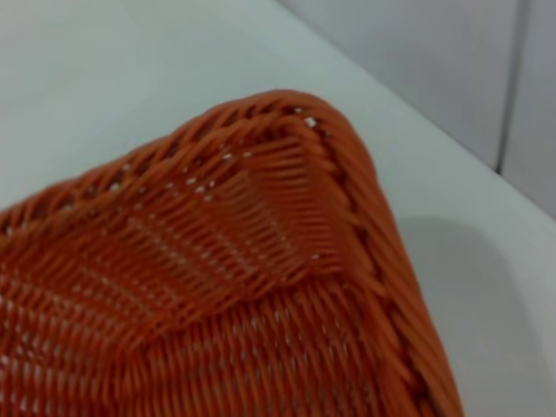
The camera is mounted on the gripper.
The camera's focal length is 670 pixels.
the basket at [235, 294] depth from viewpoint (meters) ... 0.35
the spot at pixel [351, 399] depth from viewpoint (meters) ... 0.31
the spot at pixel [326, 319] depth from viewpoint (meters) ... 0.33
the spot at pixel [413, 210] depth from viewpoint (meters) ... 0.35
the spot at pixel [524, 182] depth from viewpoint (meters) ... 0.33
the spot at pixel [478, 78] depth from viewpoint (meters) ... 0.30
